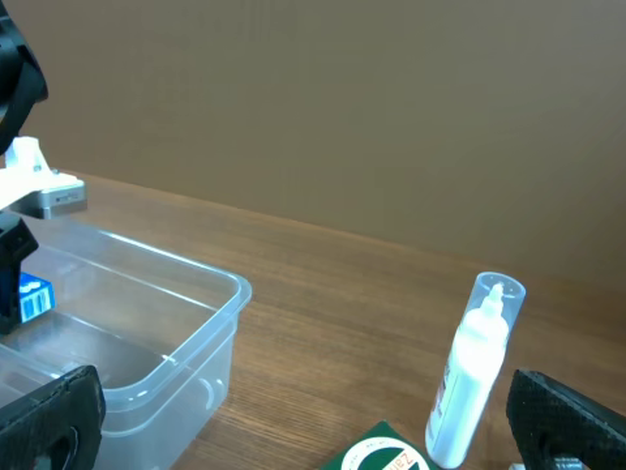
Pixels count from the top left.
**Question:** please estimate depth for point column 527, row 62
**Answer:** 19.3 in.

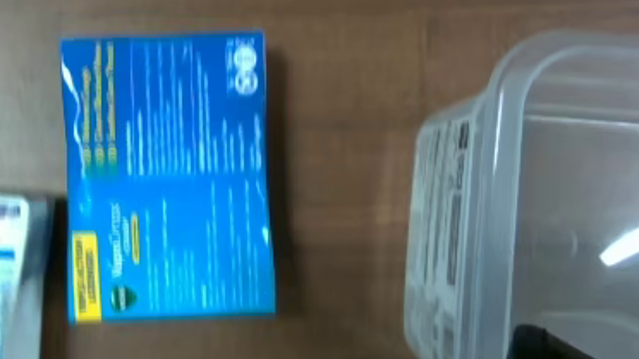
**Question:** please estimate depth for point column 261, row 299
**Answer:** 8.6 in.

